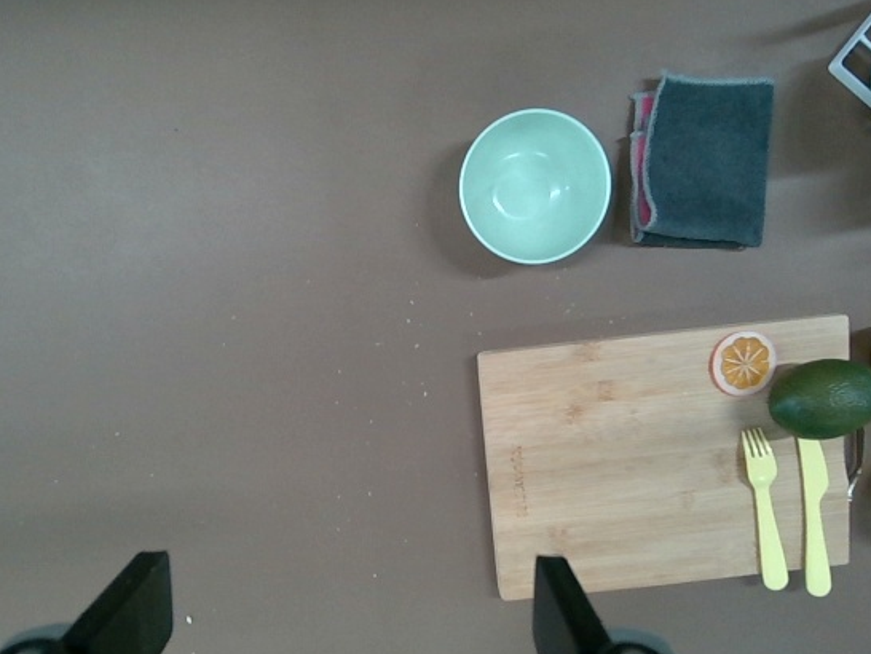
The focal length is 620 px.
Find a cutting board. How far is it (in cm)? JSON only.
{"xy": [616, 474], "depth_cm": 56.1}
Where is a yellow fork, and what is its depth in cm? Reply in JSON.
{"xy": [763, 469], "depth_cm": 54.9}
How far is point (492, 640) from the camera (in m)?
0.602
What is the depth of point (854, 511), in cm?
57.8
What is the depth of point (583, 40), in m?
0.523
